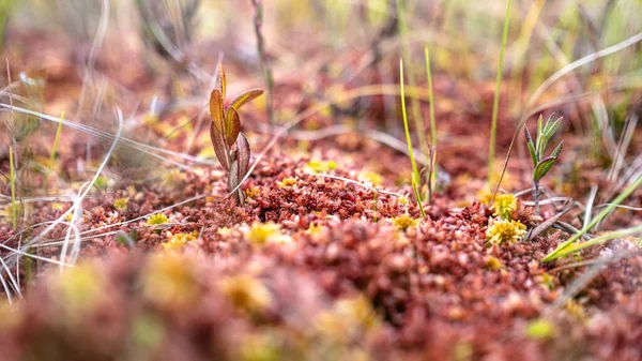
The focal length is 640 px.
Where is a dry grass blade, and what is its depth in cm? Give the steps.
Pixel: (548, 223)
Edge pixels: (526, 239), (574, 205)
Apparent span = √((574 − 526)² + (239 − 205)²) = 59 px
Real span ≈ 2.6 cm
Depth = focal length × real span / apparent span = 640 × 2.6 / 59 = 28.2 cm
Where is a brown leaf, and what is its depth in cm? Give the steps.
Pixel: (243, 154)
Edge pixels: (242, 133), (243, 176)
Apparent span = √((243 − 242)² + (176 − 133)²) = 43 px
Real span ≈ 2.0 cm
Depth = focal length × real span / apparent span = 640 × 2.0 / 43 = 29.8 cm
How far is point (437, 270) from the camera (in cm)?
24.7
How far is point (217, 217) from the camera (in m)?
0.292
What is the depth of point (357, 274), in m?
0.228
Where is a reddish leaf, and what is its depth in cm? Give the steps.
Pixel: (217, 110)
Edge pixels: (214, 89), (222, 134)
Apparent span = √((222 − 214)² + (134 − 89)²) = 46 px
Real span ≈ 2.0 cm
Depth = focal length × real span / apparent span = 640 × 2.0 / 46 = 27.8 cm
